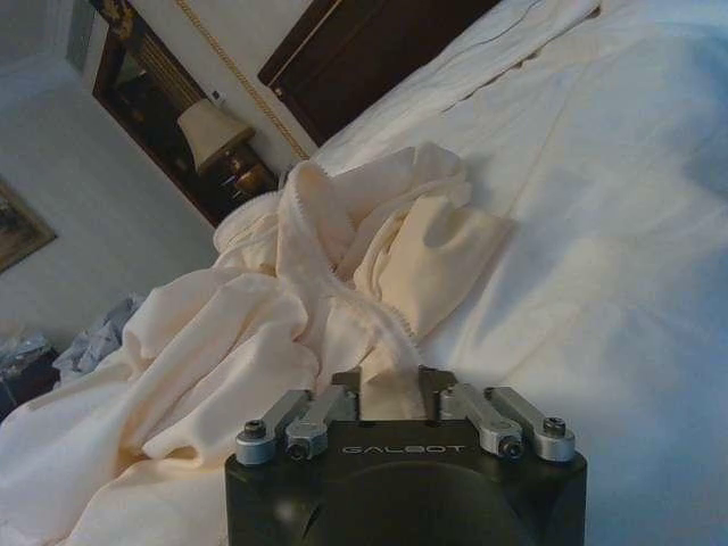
- further back: the surface at 25,146 or the surface at 279,60: The surface at 25,146.
- distance from camera to the surface at 132,157: 366cm.
- camera-to-surface at 140,204 distance: 363cm.
